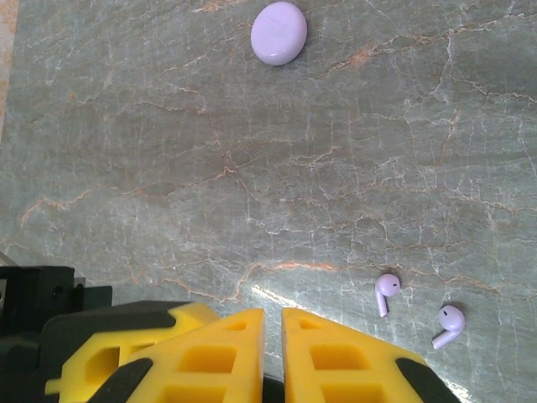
**Question:** Is the gripper's right side, from the camera's view, the side facing the earbud at (451,319)?
**Answer:** yes

**Question:** If the gripper moved sideways into the earbud at (451,319), which side of the gripper, left or right, would trail behind the contact, as the camera sees it?
**Answer:** left

